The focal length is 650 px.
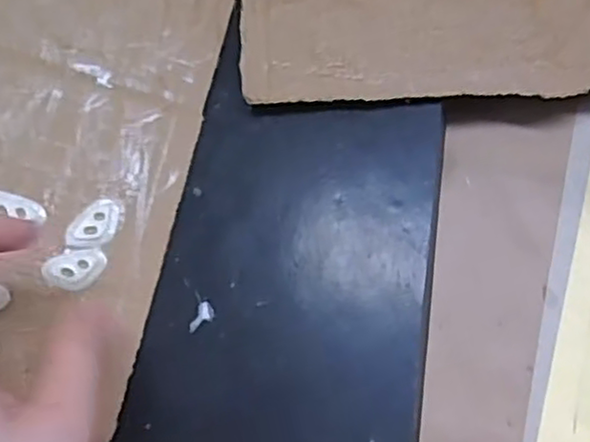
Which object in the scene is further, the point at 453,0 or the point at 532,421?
the point at 453,0

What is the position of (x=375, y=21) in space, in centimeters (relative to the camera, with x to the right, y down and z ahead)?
(4.0, -9.3, 32.4)

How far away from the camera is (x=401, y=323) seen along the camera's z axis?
28.7cm

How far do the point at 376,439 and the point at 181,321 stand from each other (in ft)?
0.340

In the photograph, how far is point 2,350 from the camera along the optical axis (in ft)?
1.010

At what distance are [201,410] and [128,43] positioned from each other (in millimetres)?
173

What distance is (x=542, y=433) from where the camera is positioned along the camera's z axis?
28.2cm

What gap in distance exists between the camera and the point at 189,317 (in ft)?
1.010

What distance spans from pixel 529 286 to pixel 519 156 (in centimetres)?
6.7

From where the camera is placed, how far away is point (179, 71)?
1.102 feet

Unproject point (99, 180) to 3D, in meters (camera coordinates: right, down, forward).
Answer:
(-0.085, -0.015, 0.323)

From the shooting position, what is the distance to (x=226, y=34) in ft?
1.114

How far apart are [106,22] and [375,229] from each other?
157 mm

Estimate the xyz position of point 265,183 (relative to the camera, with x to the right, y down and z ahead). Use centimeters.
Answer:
(-1.2, -1.6, 31.8)

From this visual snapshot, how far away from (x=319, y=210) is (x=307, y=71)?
65 millimetres

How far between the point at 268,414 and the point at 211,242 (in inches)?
3.31

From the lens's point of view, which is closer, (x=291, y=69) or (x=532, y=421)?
(x=532, y=421)

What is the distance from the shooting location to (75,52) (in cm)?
33.8

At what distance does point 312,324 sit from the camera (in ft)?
0.971

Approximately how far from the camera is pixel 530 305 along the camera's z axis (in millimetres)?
301
